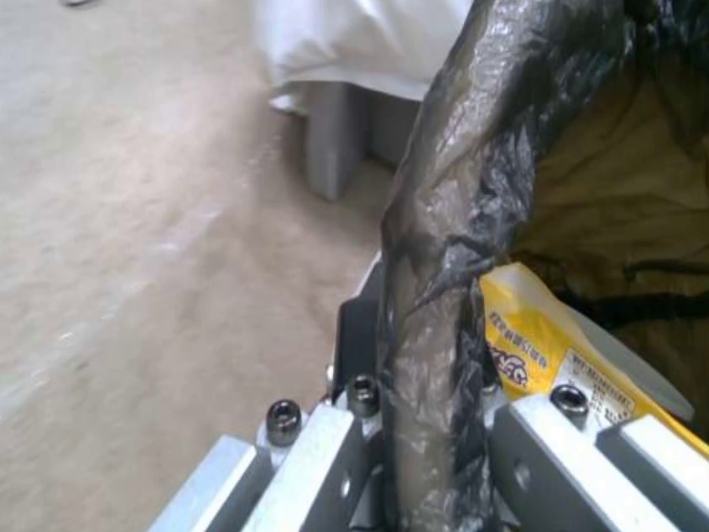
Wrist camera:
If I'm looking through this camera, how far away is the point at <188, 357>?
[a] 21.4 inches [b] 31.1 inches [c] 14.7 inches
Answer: a
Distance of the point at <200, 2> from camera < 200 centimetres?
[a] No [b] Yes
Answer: b
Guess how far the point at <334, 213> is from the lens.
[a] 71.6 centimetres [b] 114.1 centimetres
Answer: a
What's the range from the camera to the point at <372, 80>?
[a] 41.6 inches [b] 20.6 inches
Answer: b
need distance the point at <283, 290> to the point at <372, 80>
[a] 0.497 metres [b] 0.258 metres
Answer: b
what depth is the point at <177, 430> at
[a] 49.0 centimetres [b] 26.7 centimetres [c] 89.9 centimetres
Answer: a
